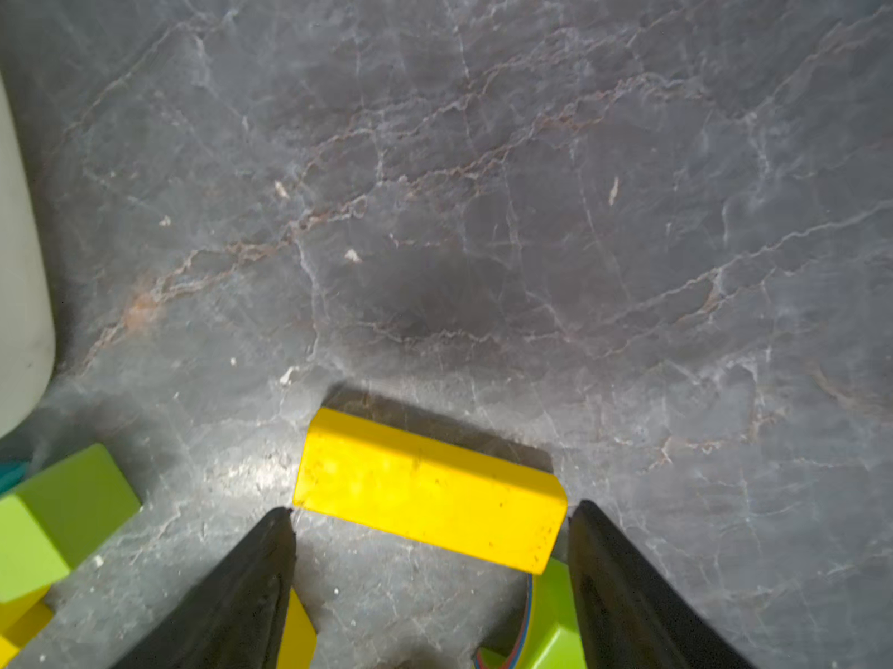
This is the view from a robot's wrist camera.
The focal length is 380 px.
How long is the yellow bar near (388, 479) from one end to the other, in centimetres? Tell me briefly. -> 8.9 cm end to end.
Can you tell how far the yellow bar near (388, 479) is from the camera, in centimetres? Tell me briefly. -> I'd say 12.4 cm.
